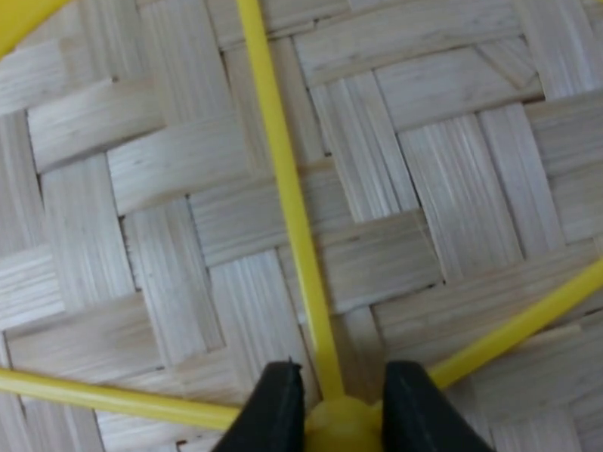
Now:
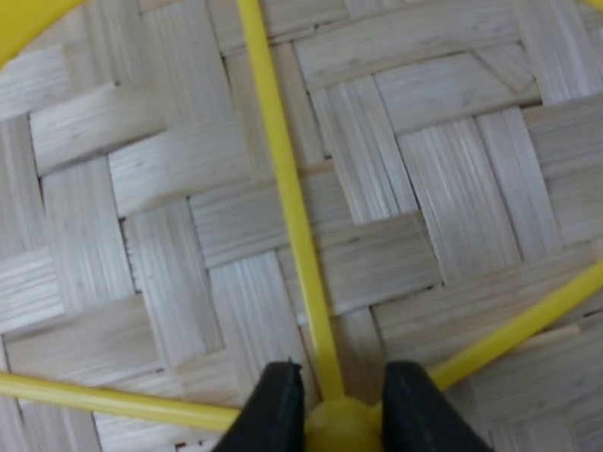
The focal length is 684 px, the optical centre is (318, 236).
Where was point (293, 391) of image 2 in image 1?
on the gripper
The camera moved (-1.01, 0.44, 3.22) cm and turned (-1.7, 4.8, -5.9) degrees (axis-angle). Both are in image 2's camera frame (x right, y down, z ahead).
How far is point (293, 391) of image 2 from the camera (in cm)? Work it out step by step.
In image 1: it moves with the camera, so can't triangulate
Depth by eye ≈ 10.3 cm
